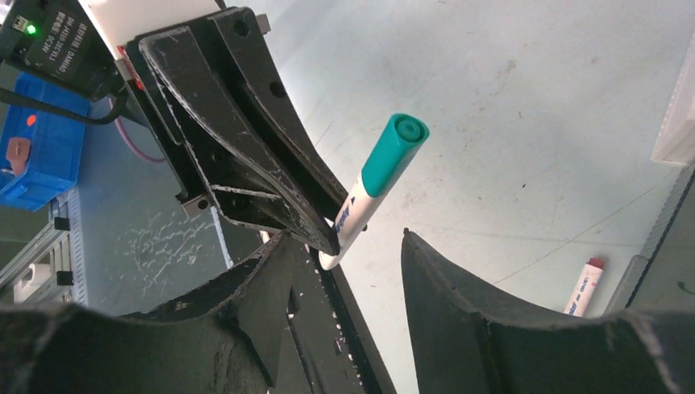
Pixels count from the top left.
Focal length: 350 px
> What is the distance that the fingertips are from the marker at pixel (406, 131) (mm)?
62
